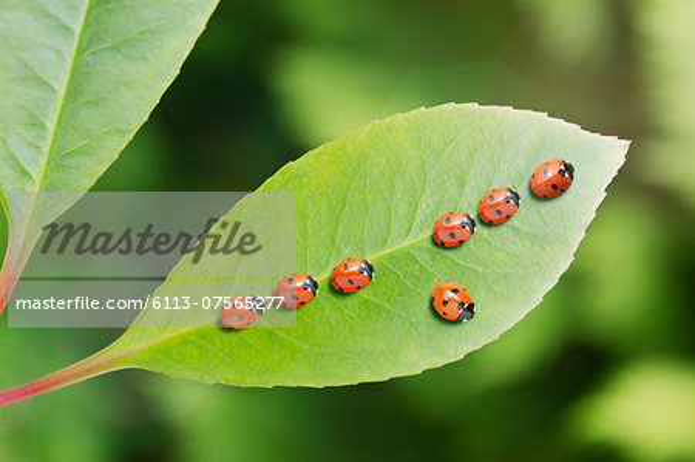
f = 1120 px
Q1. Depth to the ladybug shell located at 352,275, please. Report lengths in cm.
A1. 17.4

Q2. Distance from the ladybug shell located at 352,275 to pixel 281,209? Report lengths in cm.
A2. 1.5

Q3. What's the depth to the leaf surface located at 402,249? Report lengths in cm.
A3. 17.7

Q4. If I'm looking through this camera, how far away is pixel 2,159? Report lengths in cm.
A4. 16.6

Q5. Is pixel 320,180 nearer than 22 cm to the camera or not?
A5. Yes.

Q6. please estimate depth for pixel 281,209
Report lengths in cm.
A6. 17.2

